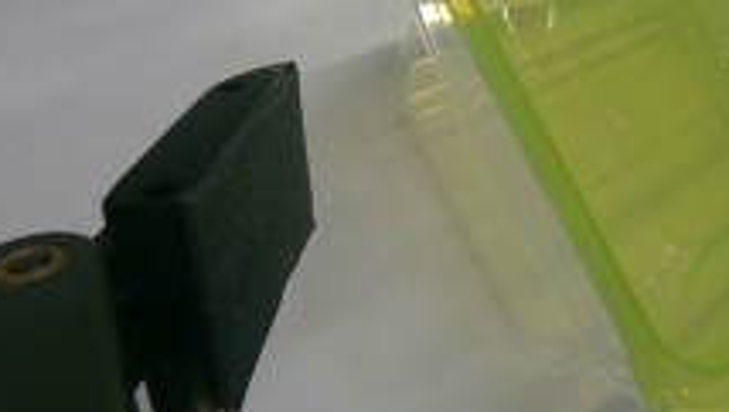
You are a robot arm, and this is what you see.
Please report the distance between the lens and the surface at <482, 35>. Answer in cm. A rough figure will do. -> 13 centimeters.
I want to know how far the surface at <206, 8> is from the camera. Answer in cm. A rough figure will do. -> 16 centimeters, roughly.
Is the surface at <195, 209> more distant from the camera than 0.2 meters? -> No.
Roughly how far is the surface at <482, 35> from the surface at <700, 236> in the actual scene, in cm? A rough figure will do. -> Straight line: 11 centimeters.
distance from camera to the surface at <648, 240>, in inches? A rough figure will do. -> Depth: 8 inches.
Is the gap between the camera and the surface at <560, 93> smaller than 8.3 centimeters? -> No.
